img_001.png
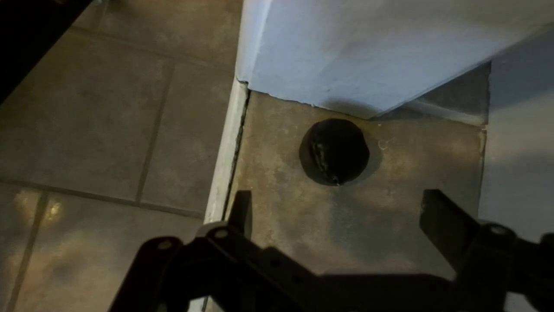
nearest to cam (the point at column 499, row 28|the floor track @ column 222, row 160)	point at column 499, row 28
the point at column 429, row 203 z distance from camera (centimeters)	15.2
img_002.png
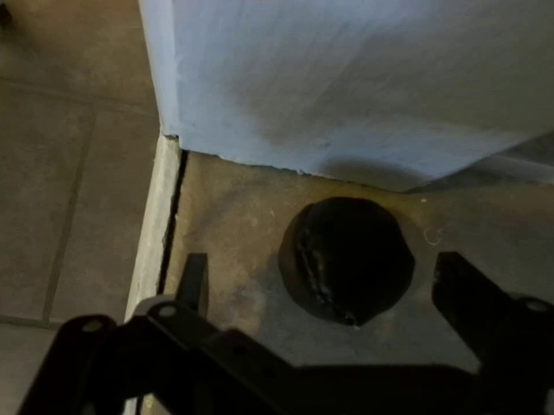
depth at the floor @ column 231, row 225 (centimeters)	21.7
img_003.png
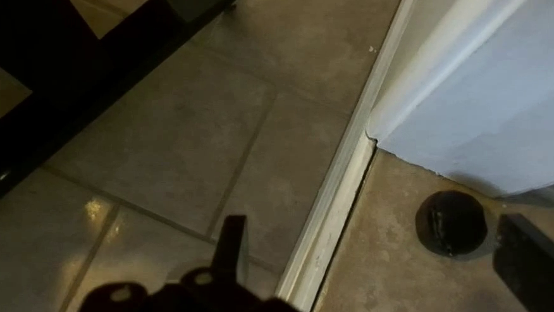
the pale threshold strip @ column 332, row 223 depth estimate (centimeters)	43.3
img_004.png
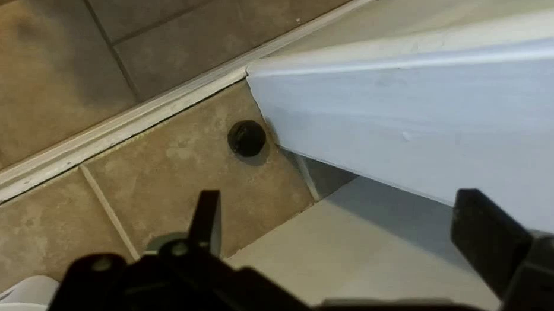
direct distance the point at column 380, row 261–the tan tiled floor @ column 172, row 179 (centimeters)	32.6
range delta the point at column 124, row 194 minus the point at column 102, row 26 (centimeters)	-28.7
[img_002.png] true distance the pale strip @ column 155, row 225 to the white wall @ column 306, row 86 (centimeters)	11.7
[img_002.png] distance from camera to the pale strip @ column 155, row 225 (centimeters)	21.1
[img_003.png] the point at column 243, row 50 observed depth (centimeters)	83.8
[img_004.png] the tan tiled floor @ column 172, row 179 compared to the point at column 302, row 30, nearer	tan tiled floor @ column 172, row 179
